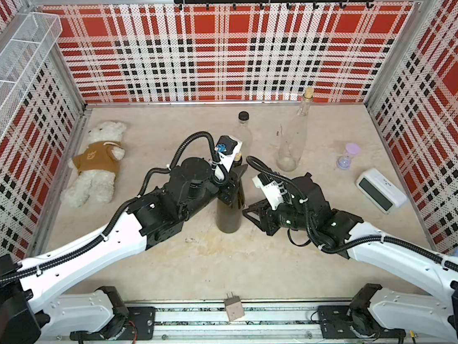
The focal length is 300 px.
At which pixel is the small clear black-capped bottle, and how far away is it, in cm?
(243, 116), 84.3 cm
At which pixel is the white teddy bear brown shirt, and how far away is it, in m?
(95, 165), 0.981 m
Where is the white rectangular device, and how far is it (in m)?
(370, 183), 0.931 m
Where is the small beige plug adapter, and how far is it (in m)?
(234, 309), 0.750 m
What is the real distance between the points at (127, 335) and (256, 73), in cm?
93.7
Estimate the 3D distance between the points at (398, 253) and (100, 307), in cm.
56.3
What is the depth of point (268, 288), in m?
0.808
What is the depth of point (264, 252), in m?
0.865
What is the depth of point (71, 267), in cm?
43.8
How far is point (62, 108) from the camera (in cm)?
115.2
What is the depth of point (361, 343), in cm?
68.9
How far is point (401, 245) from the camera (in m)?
0.513
